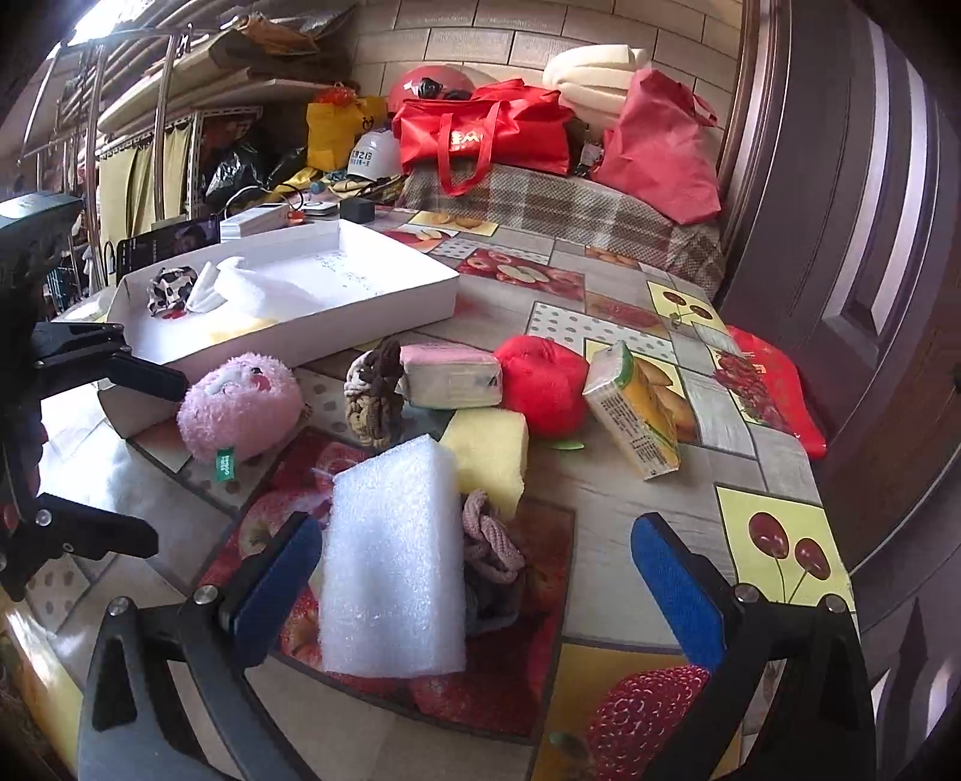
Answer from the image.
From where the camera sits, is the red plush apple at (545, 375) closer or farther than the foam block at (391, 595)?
Farther.
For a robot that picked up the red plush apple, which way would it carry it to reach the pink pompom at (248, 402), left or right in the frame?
Left.
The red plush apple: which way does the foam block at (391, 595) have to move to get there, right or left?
Right.
